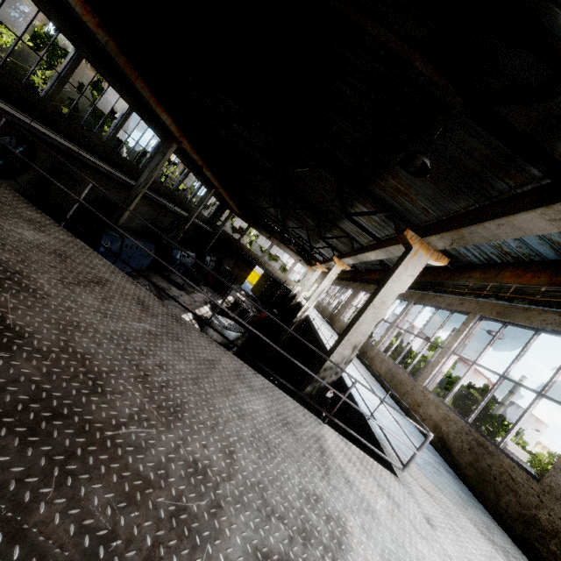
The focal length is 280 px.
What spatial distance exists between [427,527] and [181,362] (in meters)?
2.93

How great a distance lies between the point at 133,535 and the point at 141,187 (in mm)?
18596

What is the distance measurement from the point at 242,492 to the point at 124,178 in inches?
721

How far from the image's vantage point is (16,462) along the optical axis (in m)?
1.05

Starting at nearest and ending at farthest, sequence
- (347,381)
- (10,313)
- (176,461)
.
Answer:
(176,461), (10,313), (347,381)

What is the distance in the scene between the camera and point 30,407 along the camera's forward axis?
127 centimetres

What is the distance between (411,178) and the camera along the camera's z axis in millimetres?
8062

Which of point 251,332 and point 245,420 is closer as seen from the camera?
point 245,420

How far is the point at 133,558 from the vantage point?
3.38 feet

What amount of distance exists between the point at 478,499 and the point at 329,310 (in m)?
20.2

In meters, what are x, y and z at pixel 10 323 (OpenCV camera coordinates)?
(-1.55, 0.24, 1.61)

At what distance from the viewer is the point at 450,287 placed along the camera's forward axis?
32.8 ft

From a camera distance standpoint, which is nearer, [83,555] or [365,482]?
[83,555]

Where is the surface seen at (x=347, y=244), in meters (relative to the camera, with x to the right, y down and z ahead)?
(4.83, -2.56, 20.22)

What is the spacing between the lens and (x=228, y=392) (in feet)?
8.36

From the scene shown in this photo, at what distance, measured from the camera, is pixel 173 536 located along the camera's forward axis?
46.7 inches

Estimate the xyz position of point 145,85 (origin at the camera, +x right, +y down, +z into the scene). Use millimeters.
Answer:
(-5929, -8594, 12359)

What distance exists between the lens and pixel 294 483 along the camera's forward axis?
6.66 ft

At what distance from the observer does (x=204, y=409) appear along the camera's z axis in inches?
82.3

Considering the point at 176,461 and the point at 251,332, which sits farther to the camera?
the point at 251,332

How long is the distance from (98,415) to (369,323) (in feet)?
19.9

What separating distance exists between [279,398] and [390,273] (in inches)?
191

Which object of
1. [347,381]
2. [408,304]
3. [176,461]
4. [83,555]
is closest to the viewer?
[83,555]
